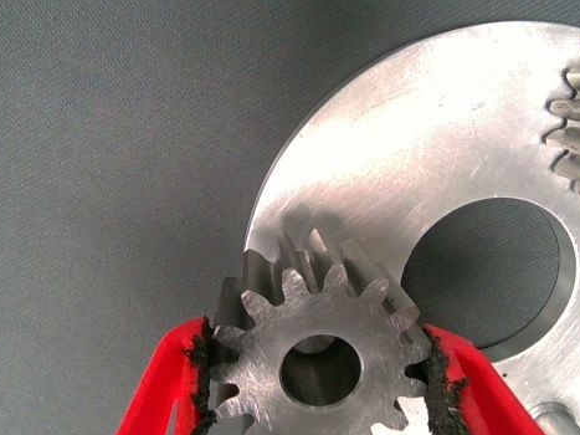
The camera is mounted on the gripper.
[request] Give the depth of the spot at (106, 199) relative to the camera.
[a] 21 centimetres
[b] 4 centimetres
[c] 12 centimetres
[d] 7 centimetres
[reply] [c]
[request] depth from camera for the shiny disc at (446, 143)
[a] 4 centimetres
[b] 12 centimetres
[c] 7 centimetres
[d] 2 centimetres
[reply] [b]
[request] What's the camera's distance to the spot at (499, 434)?
[a] 17 centimetres
[b] 7 centimetres
[c] 11 centimetres
[reply] [b]
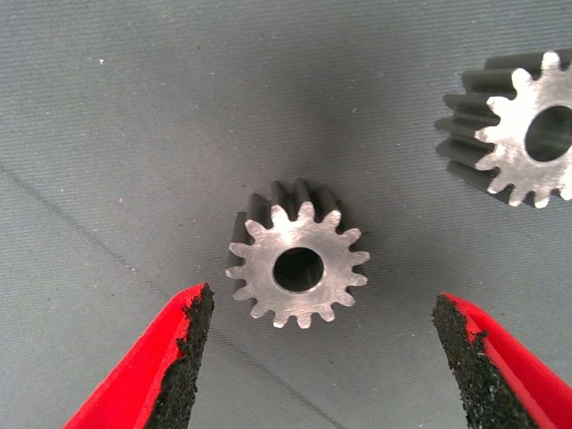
[request] Give the depth of the dark mat at (135, 135) relative to the camera.
[a] 23 centimetres
[b] 11 centimetres
[reply] [b]
[request] depth from camera for the planetary gear at (300, 265)
[a] 23 centimetres
[b] 11 centimetres
[reply] [b]
[request] What's the camera's distance to the spot at (508, 208)?
[a] 26 centimetres
[b] 13 centimetres
[reply] [b]
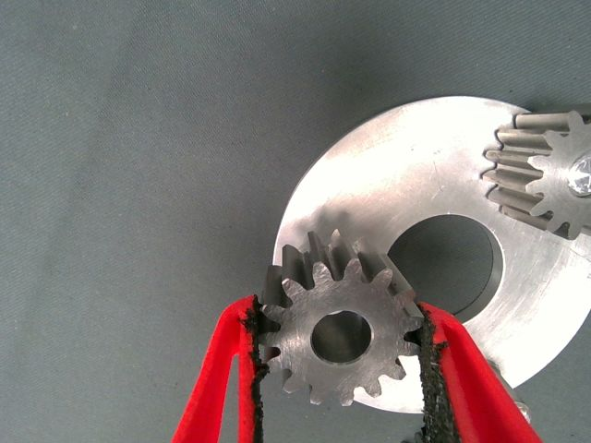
[request] Give the depth of the gear at (554, 176) relative to the camera.
[a] 17 centimetres
[b] 11 centimetres
[reply] [b]
[request] depth from camera for the disc at (416, 185)
[a] 13 centimetres
[b] 45 centimetres
[c] 30 centimetres
[d] 20 centimetres
[reply] [a]
[request] What's the camera's distance to the spot at (305, 63)?
[a] 7 centimetres
[b] 24 centimetres
[c] 13 centimetres
[reply] [c]
